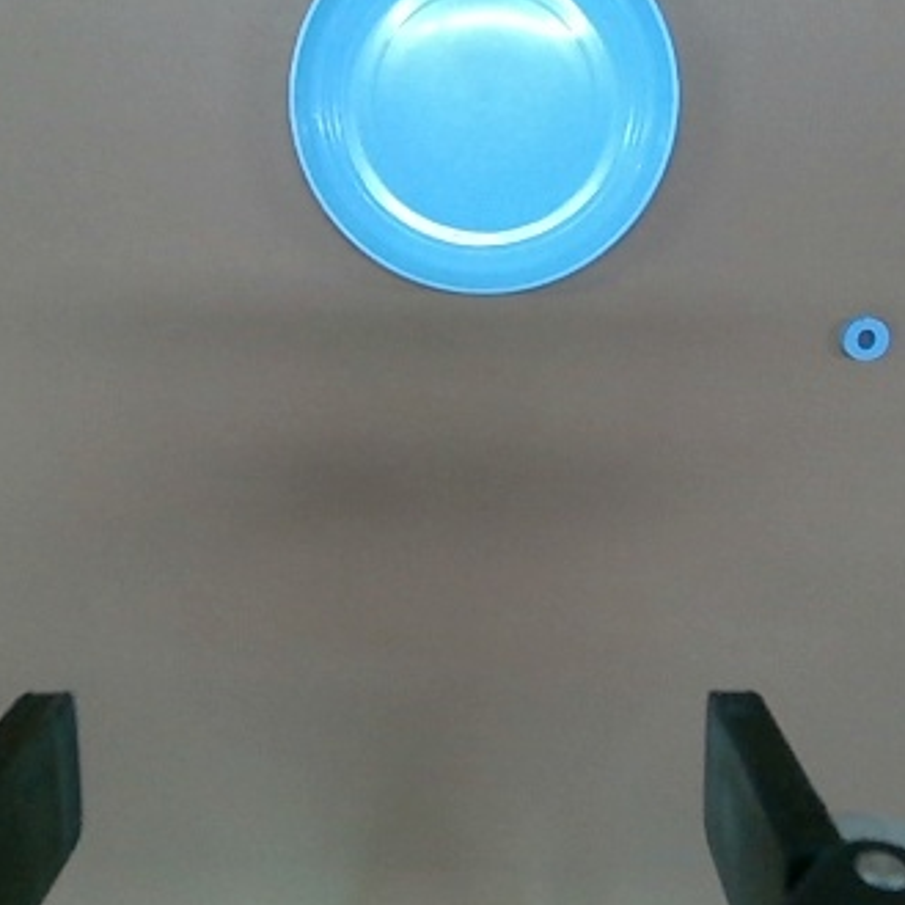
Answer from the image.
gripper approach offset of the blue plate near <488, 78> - 0.41m
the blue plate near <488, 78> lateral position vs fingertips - right 0.02m
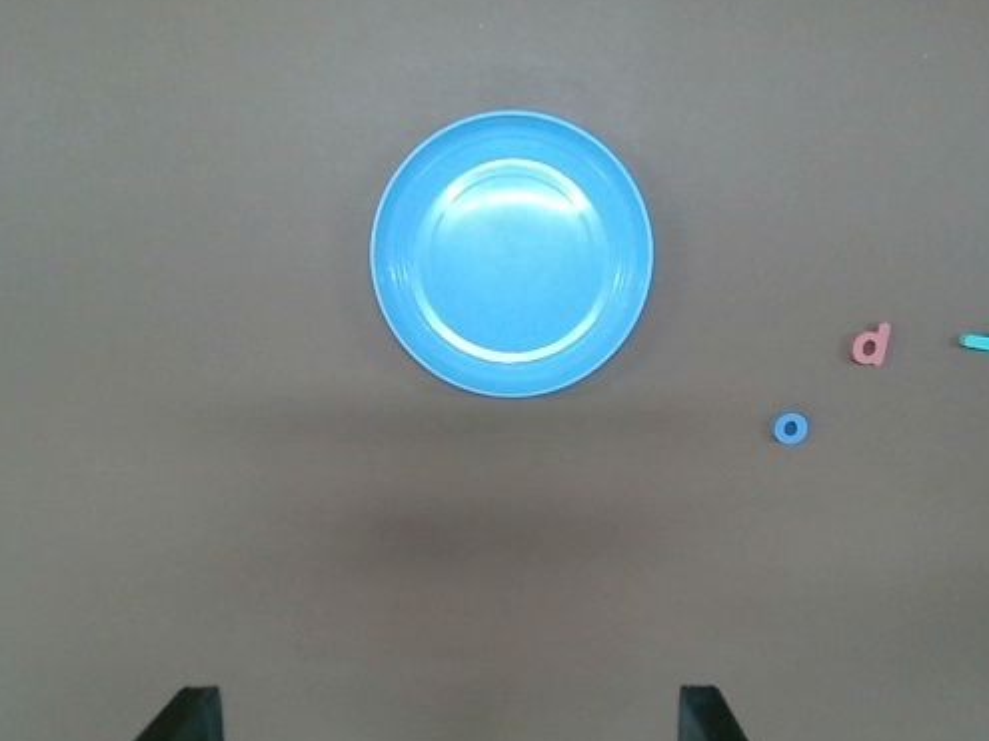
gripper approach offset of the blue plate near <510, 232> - 0.41m
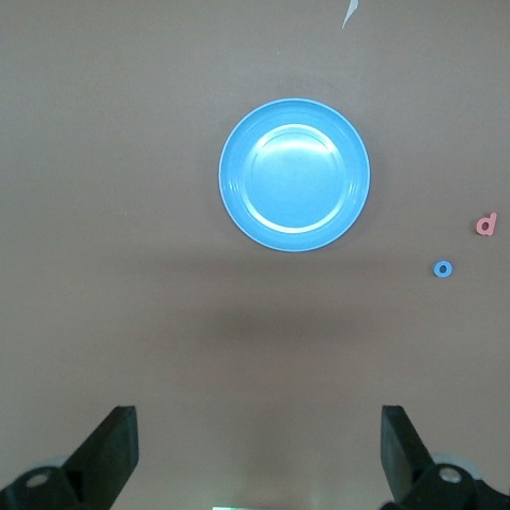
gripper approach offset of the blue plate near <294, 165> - 0.41m
